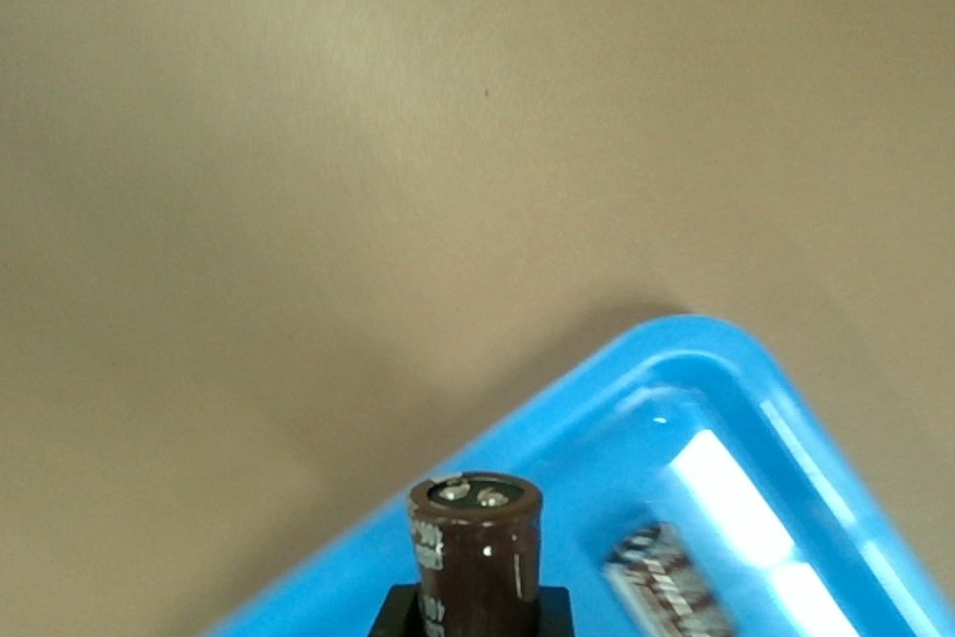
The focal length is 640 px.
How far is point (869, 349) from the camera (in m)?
0.24
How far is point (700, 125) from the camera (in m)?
0.24
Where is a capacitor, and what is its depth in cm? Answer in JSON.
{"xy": [475, 636], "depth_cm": 13.1}
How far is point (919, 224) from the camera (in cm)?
23.8
